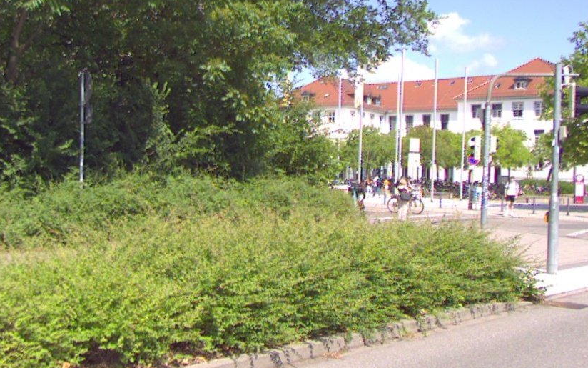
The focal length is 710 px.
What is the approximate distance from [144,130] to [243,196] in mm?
2722

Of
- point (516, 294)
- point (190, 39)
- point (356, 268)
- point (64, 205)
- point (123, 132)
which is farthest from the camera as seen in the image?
point (190, 39)

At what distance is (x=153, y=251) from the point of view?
589 cm

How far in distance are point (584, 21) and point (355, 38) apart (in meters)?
22.2

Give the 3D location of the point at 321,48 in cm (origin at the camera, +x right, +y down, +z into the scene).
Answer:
(82, -424, 2375)

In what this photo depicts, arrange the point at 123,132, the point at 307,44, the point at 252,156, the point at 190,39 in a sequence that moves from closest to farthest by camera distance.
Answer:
the point at 123,132
the point at 190,39
the point at 252,156
the point at 307,44

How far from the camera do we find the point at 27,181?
1237 cm

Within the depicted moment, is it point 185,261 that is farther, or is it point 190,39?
point 190,39

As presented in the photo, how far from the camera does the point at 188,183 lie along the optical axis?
14.6 m

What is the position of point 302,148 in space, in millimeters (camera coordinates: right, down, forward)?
(164, -949, 19984)

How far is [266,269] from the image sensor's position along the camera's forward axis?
20.4 ft

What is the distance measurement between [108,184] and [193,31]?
15.8ft

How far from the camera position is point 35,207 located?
1152 cm

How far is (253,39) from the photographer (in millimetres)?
15869

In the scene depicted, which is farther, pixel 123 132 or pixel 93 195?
pixel 123 132

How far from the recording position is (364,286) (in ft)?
24.3

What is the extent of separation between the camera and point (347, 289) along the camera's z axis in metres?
7.06

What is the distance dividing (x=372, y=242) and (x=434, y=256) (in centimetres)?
97

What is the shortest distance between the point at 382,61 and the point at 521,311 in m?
18.9

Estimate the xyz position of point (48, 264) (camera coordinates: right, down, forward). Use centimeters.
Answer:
(-192, 61, 535)

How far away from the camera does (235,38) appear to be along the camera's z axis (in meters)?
16.5

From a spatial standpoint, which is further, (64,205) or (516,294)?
(64,205)

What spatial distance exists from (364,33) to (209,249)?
22.3 metres
